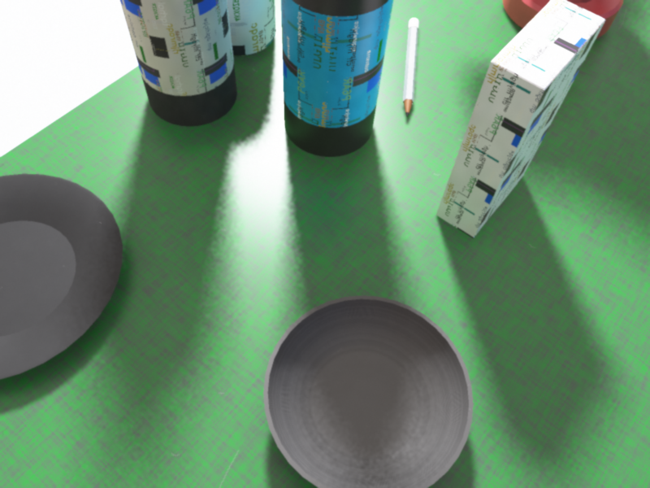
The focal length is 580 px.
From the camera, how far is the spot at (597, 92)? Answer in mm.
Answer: 615 mm
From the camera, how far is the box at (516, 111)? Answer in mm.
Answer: 389 mm
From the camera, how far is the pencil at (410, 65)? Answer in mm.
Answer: 610 mm
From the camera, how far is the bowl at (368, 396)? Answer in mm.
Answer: 429 mm
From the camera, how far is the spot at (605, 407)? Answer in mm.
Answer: 437 mm
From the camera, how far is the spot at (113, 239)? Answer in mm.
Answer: 477 mm
